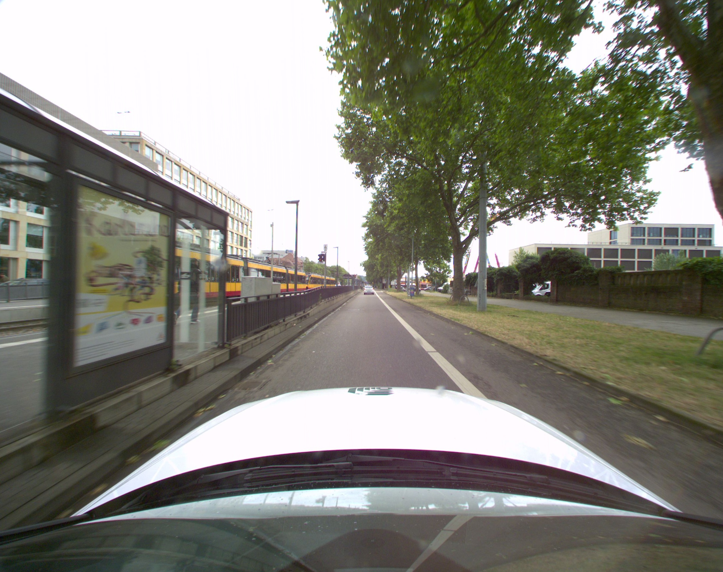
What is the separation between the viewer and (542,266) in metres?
23.6

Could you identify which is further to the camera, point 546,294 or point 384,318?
point 546,294

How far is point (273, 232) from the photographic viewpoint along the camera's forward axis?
7978 mm

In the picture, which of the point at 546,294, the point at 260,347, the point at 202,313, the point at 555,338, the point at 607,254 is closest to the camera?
the point at 202,313

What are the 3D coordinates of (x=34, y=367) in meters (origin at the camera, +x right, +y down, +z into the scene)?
(-4.54, 1.12, 3.70)

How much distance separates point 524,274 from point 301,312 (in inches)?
940

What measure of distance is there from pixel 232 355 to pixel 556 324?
420 inches

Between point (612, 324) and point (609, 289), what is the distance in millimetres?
9726

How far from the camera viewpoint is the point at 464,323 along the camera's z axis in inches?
389

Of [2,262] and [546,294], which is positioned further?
[2,262]

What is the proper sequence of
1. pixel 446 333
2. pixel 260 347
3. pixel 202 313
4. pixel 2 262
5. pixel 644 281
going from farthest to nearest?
pixel 2 262 > pixel 644 281 > pixel 446 333 > pixel 260 347 > pixel 202 313

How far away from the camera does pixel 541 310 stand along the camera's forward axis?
15378 mm

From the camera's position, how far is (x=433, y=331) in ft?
29.6

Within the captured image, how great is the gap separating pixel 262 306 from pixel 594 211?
19.8m

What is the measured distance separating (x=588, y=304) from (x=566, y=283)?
276cm

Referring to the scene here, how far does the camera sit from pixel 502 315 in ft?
42.3

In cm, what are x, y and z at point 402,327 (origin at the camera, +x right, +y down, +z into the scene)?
(133, 155, 987)

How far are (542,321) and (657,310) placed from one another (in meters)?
9.01

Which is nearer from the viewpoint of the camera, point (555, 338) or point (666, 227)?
point (555, 338)

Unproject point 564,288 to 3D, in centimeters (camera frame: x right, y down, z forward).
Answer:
(1565, 33, 2142)

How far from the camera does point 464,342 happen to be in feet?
23.4

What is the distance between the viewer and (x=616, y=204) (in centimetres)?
1796

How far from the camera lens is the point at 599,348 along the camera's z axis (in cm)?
609
